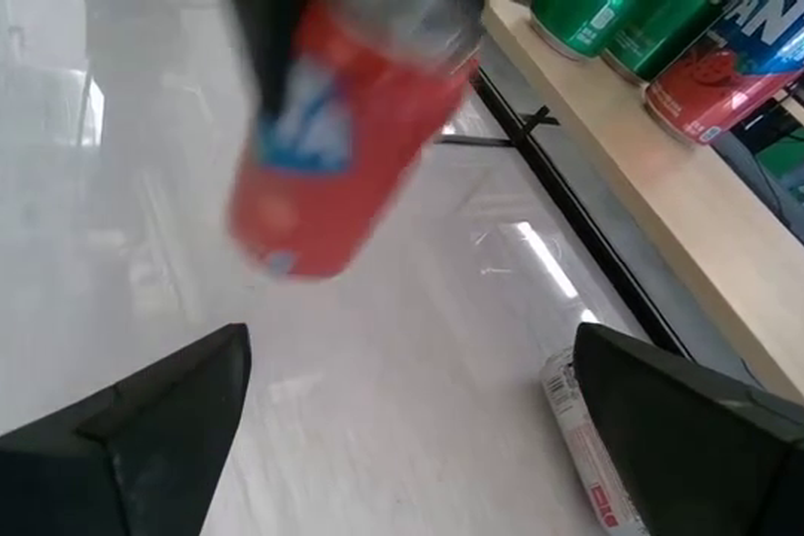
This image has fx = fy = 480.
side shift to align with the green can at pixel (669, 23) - Right by 22.0 centimetres
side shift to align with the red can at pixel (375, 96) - Left by 1.0 centimetres
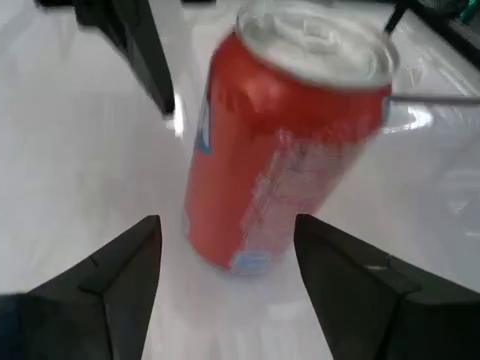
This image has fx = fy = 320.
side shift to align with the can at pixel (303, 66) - Right by 2.0 centimetres
